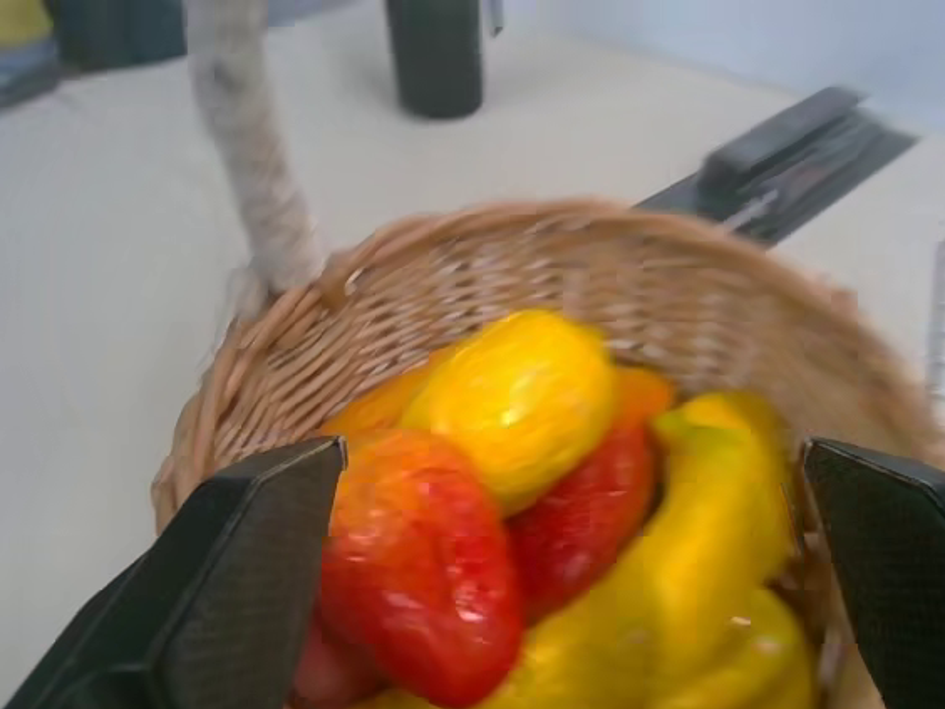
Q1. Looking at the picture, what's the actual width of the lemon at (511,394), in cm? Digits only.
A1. 5.1

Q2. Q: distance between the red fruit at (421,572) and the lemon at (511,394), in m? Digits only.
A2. 0.058

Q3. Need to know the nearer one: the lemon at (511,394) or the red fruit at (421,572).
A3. red fruit

